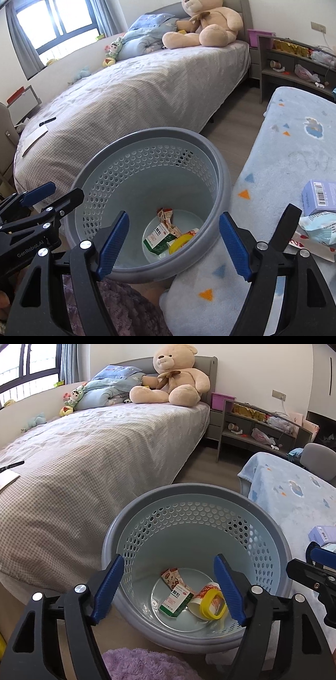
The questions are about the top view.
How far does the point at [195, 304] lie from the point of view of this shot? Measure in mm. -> 119
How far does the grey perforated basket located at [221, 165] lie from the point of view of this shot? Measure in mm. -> 194
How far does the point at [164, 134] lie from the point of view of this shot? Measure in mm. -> 296
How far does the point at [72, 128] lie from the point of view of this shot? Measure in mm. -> 387
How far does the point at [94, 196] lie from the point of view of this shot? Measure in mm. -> 291
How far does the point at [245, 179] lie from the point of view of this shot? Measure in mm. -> 206
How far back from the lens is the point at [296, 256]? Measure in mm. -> 53
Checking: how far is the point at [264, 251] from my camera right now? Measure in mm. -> 60
